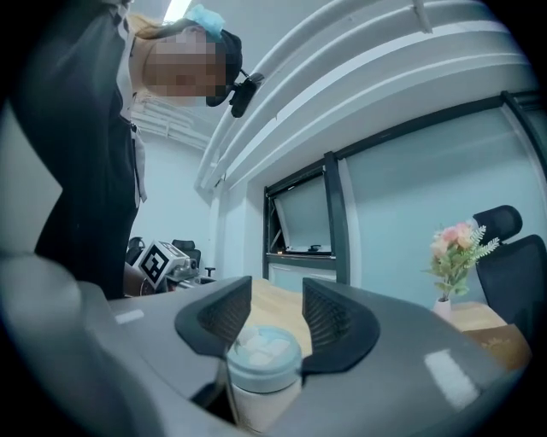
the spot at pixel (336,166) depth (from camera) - 96 cm.
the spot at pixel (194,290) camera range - 7 cm.
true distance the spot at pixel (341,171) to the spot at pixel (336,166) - 6 cm.
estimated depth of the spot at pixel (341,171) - 97 cm.
